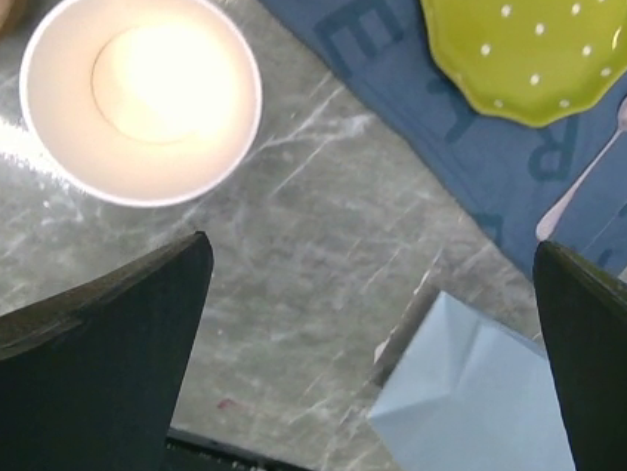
Question: Should an alarm that triggers when the cup is right of the gripper in the camera view stay silent?
Answer: yes

Question: To bring the cup to the middle of the view, should the viewport pan right or left?
Answer: left

